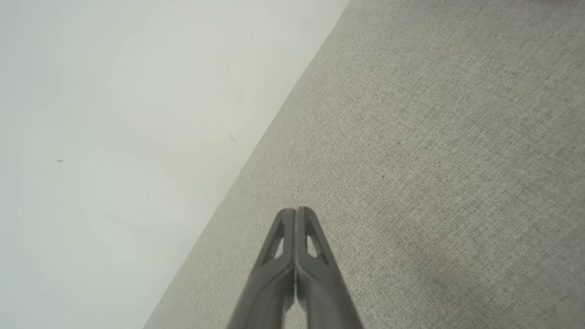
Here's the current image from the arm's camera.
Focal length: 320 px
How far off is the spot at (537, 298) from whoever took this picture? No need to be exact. approximately 11 cm
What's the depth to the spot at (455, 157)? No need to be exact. approximately 17 cm
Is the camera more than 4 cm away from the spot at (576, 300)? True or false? true
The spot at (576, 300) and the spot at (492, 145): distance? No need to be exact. approximately 8 cm
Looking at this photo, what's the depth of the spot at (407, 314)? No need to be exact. approximately 14 cm
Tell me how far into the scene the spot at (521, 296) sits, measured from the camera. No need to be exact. approximately 11 cm
